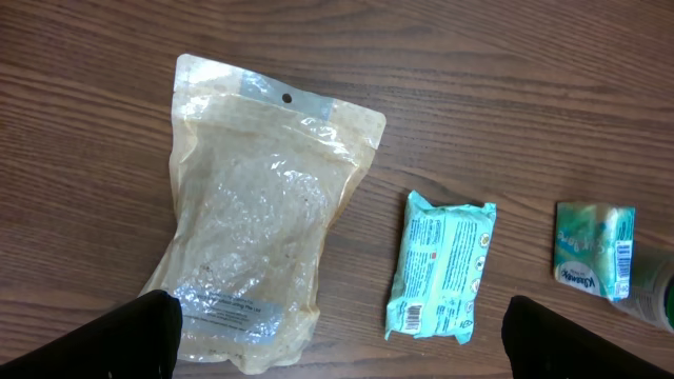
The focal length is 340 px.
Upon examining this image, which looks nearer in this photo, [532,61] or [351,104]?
[351,104]

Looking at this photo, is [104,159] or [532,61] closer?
[104,159]

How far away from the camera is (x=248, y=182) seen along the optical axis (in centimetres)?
24.5

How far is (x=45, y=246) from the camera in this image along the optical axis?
0.262m

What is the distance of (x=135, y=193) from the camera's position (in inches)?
10.55

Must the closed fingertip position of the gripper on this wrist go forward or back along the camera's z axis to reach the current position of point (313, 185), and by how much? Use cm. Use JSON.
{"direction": "forward", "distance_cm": 16.1}

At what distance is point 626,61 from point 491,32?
13.7 cm

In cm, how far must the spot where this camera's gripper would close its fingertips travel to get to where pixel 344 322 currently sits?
22.1

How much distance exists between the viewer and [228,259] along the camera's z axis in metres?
0.247

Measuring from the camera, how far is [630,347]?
0.341 metres

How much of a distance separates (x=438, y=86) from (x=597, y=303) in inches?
10.41

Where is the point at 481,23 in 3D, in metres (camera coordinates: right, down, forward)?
(0.125, -0.145, 0.294)

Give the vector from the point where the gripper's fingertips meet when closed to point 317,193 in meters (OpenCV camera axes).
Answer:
(-0.014, -0.032, 0.162)

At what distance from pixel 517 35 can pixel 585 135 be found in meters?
0.113

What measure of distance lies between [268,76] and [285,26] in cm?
4.2

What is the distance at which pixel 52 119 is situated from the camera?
25.6 centimetres

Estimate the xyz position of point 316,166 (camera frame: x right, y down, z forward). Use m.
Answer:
(-0.016, -0.018, 0.258)

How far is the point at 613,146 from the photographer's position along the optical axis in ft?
1.051

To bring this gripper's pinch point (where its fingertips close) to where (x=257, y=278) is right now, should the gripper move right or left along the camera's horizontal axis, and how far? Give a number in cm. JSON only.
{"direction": "left", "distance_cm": 5.8}

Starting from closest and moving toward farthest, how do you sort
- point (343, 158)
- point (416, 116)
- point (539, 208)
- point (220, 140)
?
point (220, 140)
point (343, 158)
point (416, 116)
point (539, 208)

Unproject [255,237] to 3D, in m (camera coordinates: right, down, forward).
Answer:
(-0.060, 0.034, 0.249)

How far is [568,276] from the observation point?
303 mm

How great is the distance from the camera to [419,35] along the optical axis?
0.288 m

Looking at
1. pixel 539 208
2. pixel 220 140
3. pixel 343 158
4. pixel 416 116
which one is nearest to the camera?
pixel 220 140

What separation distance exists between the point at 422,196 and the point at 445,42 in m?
0.133

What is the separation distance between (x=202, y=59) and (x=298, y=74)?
74 millimetres

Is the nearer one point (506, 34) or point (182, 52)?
point (182, 52)
